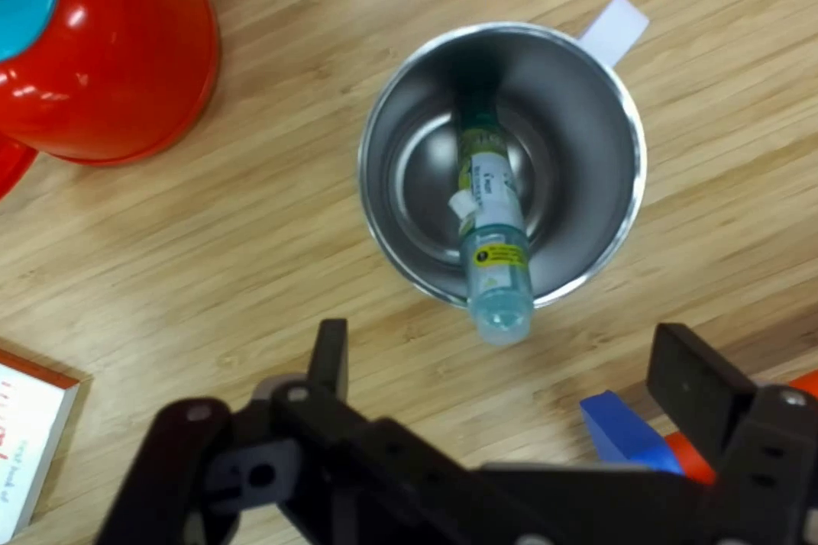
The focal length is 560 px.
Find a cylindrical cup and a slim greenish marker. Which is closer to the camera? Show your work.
Cylindrical cup: at (589, 163), depth: about 20.5 cm
Slim greenish marker: at (497, 240), depth: about 16.4 cm
Comparison: 16.4 < 20.5
Answer: slim greenish marker
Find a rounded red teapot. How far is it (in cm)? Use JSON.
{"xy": [131, 87], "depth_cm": 20.9}
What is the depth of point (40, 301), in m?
0.279
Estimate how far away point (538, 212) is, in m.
0.249
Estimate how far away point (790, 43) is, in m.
0.251
